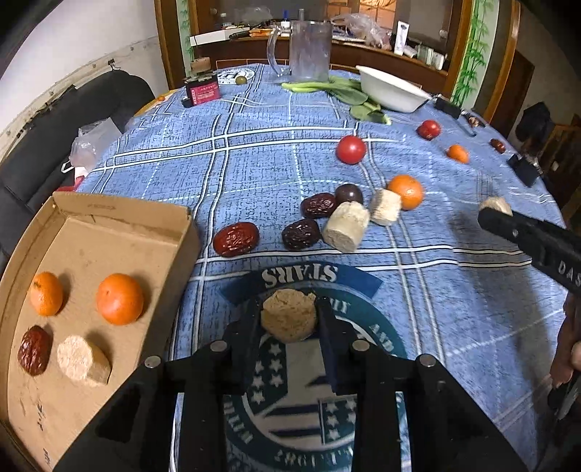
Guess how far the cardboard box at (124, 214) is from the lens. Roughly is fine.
0.14 meters
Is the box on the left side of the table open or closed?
Open at the top
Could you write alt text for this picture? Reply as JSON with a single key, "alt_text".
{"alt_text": "A black gripper reaches over a blue patterned tablecloth scattered with small red, orange, brown and pale items, with an open box holding similar items on the left."}
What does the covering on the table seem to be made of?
Blue patterned fabric
